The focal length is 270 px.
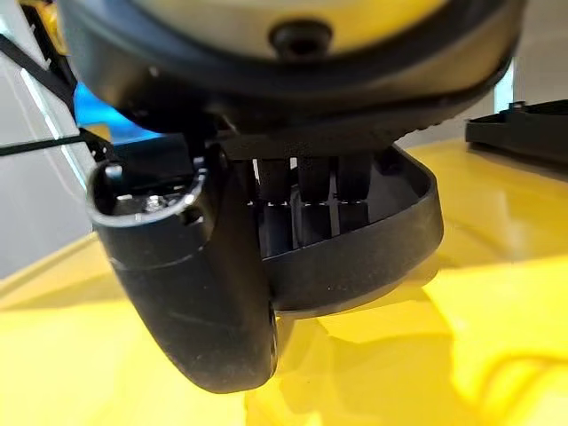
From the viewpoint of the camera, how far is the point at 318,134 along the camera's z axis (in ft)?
0.220

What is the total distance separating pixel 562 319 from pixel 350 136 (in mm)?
108

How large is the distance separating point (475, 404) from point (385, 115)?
8.8 cm

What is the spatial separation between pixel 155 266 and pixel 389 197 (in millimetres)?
109

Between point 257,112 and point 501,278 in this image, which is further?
point 501,278

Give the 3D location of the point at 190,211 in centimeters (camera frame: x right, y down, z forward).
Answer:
(-1.9, -0.2, 5.5)

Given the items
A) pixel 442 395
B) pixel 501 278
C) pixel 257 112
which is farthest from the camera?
pixel 501 278

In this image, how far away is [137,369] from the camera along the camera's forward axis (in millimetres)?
133

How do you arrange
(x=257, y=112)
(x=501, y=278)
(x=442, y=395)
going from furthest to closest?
(x=501, y=278)
(x=442, y=395)
(x=257, y=112)

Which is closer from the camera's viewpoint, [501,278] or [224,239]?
[224,239]

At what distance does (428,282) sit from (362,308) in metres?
0.036

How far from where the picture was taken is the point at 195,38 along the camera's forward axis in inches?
1.74

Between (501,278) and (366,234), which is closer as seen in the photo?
(366,234)

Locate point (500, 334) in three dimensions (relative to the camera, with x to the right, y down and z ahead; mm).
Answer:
(81, 42, 100)

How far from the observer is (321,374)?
10.3cm

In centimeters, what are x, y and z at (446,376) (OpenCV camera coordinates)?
(5.5, 5.2, 9.0)

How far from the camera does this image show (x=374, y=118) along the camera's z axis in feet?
0.204

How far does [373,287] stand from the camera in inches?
3.58

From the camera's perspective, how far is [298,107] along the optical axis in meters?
0.056

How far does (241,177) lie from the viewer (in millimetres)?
103

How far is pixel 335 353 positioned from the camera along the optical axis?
0.362 ft

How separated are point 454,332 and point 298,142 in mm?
97
